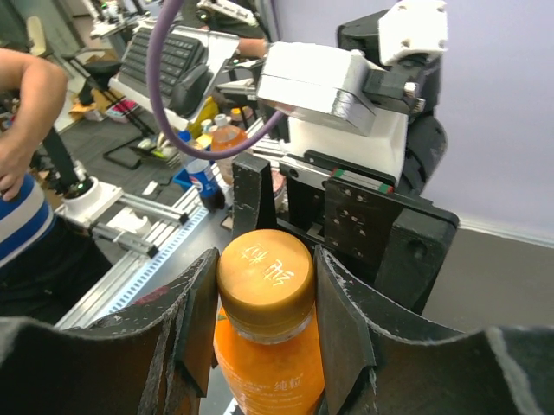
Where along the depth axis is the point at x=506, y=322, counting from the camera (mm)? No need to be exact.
About 558 millimetres
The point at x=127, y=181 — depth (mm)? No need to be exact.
About 2569 millimetres
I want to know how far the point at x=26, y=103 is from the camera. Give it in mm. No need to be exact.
About 764 millimetres
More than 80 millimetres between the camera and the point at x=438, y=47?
Yes
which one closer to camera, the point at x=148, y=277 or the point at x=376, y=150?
The point at x=376, y=150
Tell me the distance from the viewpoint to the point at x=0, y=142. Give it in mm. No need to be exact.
About 744 millimetres
